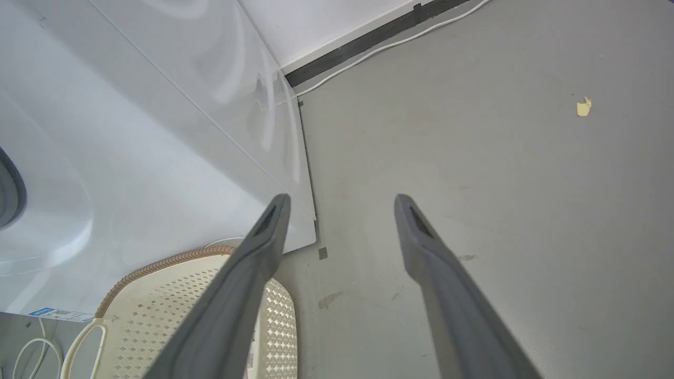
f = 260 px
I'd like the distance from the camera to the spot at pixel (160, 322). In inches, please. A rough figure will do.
18 inches

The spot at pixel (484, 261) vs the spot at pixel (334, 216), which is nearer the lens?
the spot at pixel (484, 261)

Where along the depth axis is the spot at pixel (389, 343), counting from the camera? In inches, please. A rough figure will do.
14 inches

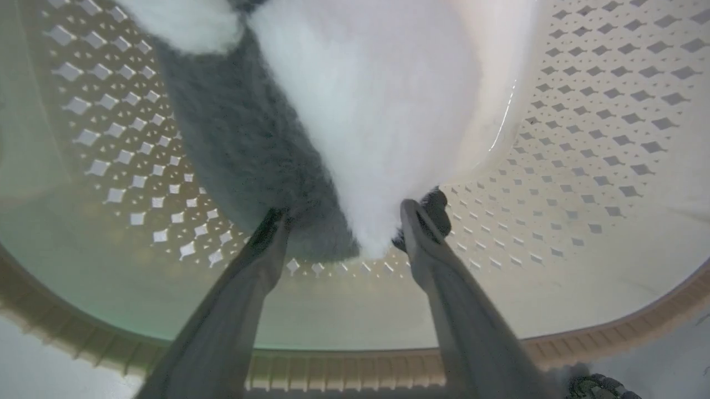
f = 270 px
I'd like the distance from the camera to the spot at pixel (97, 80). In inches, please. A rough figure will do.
4 inches

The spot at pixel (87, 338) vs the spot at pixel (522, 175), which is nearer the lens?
the spot at pixel (87, 338)

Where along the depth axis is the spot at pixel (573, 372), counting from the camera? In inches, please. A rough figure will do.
14 inches

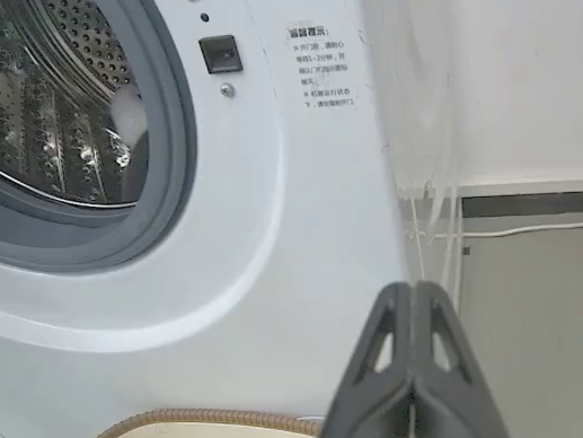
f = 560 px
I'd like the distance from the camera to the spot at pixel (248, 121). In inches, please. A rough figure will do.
15 inches

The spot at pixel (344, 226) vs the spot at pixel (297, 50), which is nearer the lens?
the spot at pixel (297, 50)

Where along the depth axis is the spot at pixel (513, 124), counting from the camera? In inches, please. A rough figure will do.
33 inches

